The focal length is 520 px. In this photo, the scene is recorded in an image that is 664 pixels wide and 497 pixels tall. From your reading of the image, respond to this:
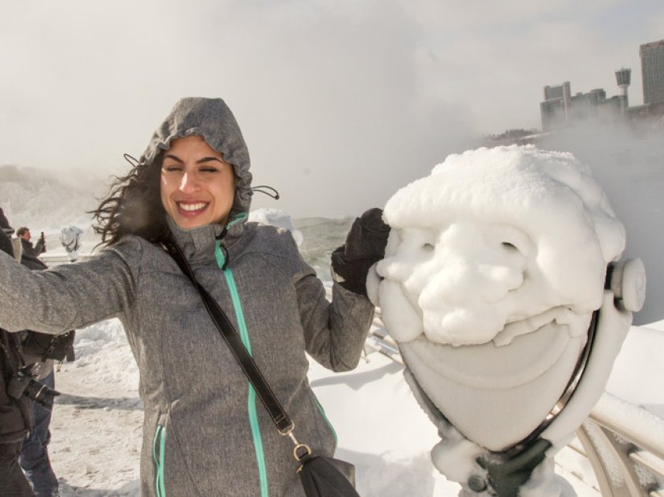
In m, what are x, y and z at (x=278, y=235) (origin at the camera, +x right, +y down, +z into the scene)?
(-0.18, -0.04, 1.73)

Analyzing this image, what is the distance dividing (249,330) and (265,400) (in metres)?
0.20

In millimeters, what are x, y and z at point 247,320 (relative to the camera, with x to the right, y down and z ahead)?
(-248, 210, 1497)

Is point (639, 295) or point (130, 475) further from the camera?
point (130, 475)

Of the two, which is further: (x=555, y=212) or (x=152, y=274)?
(x=152, y=274)

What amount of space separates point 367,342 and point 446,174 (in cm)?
299

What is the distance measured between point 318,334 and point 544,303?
2.83 feet

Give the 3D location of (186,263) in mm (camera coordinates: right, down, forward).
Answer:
(-434, 45, 1521)

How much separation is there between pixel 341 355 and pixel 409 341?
0.54 m

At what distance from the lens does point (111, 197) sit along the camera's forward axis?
166cm

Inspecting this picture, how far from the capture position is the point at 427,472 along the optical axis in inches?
102

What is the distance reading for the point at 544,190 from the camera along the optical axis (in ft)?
3.07

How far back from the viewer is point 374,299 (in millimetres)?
1265

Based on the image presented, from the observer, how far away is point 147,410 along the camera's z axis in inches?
59.4

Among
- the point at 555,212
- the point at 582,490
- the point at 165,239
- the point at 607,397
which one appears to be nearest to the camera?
the point at 555,212

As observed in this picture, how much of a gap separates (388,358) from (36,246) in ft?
20.1

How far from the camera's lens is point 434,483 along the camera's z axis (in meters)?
2.50

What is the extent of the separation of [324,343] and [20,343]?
1616mm

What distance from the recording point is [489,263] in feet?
3.21

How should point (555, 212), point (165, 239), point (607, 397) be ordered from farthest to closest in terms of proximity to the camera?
1. point (165, 239)
2. point (607, 397)
3. point (555, 212)

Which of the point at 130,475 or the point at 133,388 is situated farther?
the point at 133,388

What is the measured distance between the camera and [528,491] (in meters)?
1.05

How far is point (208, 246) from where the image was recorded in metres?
1.58
